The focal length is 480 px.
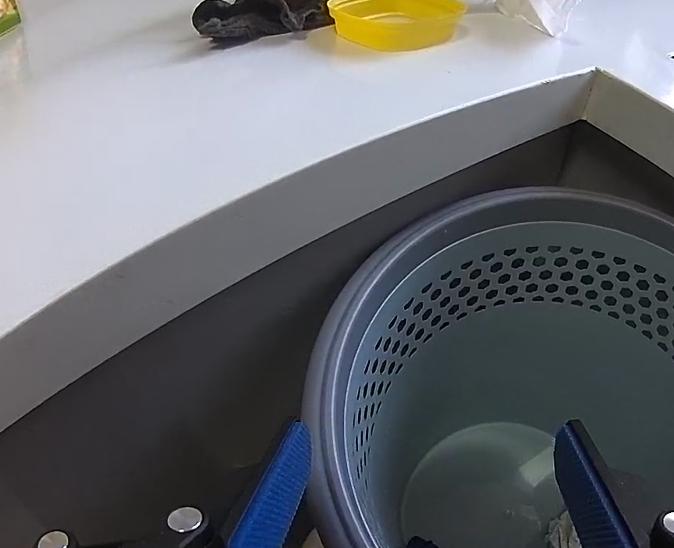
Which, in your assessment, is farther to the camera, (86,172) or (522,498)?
(522,498)

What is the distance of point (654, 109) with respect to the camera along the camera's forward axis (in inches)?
8.22

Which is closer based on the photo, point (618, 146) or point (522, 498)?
point (618, 146)

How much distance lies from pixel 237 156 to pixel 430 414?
26.5cm

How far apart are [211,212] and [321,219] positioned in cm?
4.9

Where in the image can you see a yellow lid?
[395, 16]

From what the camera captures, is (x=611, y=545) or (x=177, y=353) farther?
(x=177, y=353)

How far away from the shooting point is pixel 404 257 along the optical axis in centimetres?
22.9

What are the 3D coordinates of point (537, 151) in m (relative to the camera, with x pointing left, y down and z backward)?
(-0.120, -0.077, -0.269)

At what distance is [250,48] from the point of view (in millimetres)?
251

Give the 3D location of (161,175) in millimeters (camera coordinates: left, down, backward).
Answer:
(68, -37, -172)

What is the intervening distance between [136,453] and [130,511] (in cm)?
5.2

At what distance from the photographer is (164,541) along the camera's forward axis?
0.227ft

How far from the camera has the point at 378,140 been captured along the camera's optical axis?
17.9 centimetres

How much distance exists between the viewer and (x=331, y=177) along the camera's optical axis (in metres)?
0.177

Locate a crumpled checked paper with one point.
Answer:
(563,539)

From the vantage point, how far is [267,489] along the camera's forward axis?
8.7cm

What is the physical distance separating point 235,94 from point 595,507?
8.37 inches

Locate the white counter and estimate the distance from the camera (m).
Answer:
(120, 158), 0.185 m

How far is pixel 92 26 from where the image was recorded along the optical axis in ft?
1.151
